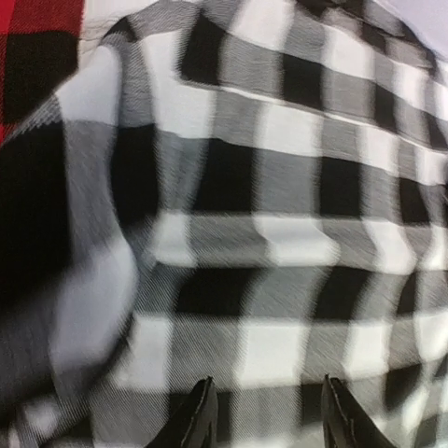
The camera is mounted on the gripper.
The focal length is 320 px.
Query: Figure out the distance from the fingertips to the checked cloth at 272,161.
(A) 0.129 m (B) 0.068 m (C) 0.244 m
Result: (A) 0.129 m
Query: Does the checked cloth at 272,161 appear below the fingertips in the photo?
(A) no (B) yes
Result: (A) no
